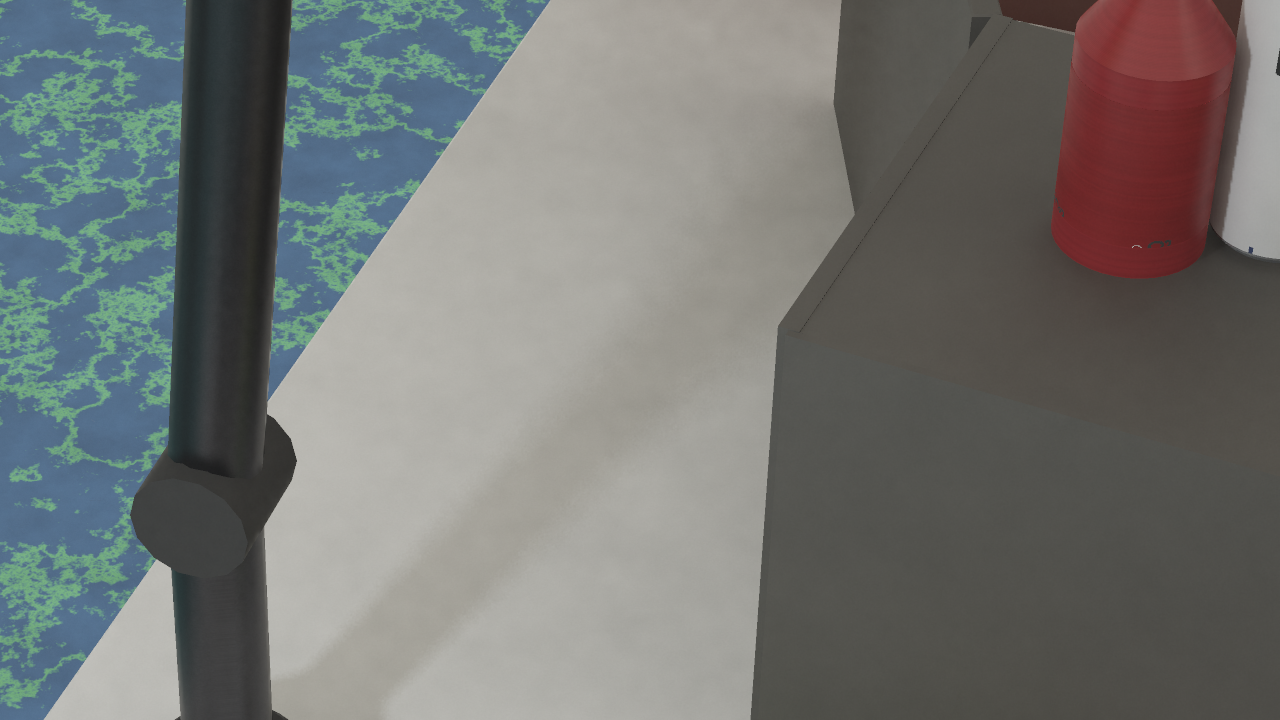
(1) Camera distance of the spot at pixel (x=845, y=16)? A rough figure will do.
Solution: The depth of the spot at pixel (x=845, y=16) is 7 feet.
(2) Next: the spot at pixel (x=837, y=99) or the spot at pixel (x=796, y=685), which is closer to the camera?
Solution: Between the spot at pixel (x=837, y=99) and the spot at pixel (x=796, y=685), the one closer to the camera is the spot at pixel (x=796, y=685).
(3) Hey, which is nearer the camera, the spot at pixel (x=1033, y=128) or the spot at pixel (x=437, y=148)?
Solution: Between the spot at pixel (x=437, y=148) and the spot at pixel (x=1033, y=128), the nearer to the camera turns out to be the spot at pixel (x=1033, y=128).
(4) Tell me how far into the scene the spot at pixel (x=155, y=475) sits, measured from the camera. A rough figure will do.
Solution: The spot at pixel (x=155, y=475) is at a depth of 5 feet.
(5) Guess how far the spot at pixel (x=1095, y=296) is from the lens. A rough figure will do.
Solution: The depth of the spot at pixel (x=1095, y=296) is 5 feet.
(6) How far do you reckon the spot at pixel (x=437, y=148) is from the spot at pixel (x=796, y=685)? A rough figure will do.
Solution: The real-world distance between the spot at pixel (x=437, y=148) and the spot at pixel (x=796, y=685) is approximately 7 feet.
